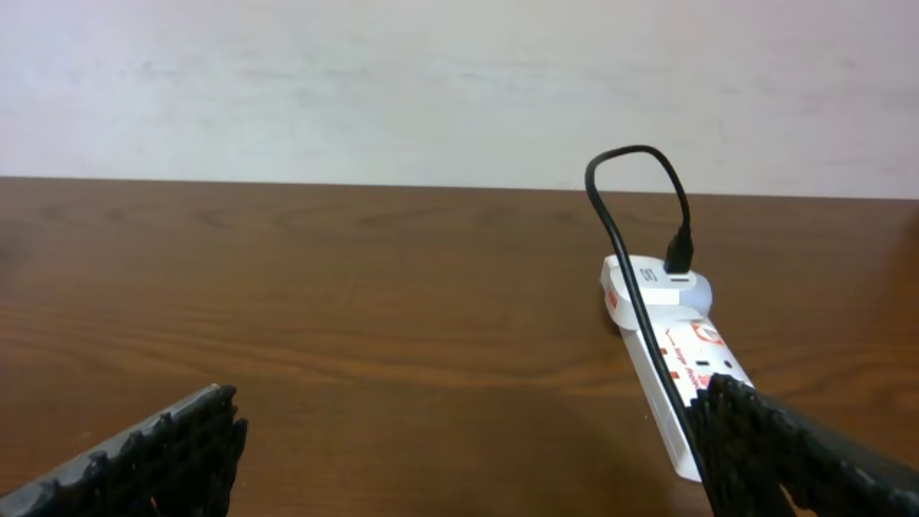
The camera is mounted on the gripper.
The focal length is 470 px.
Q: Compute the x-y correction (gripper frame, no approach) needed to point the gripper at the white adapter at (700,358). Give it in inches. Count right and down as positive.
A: +6.3, +4.6
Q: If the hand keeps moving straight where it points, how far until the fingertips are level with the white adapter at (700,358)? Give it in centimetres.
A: 18.0
